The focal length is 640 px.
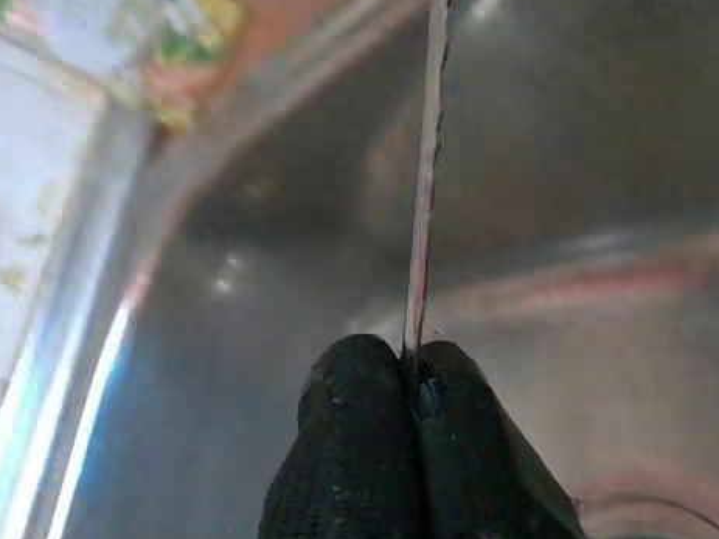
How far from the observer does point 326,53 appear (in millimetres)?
223

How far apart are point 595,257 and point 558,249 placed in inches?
0.63

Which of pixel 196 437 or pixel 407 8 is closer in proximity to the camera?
pixel 407 8

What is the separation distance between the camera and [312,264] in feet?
1.055

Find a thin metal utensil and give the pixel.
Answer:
(427, 171)

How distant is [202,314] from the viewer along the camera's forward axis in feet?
1.038

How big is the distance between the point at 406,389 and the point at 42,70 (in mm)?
401

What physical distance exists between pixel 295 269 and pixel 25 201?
185 mm

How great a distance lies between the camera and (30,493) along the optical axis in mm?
319

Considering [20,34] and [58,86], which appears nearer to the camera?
[20,34]

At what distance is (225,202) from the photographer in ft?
0.948

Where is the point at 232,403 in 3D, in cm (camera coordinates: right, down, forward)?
(-6.7, 7.1, 32.7)

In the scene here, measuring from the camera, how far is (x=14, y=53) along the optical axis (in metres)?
0.390

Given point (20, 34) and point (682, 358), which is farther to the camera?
point (20, 34)

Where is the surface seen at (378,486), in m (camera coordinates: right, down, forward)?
(0.002, 0.022, 0.061)

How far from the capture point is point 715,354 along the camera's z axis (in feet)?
0.781

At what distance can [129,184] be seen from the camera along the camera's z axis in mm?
370

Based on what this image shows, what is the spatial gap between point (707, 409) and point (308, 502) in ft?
0.730
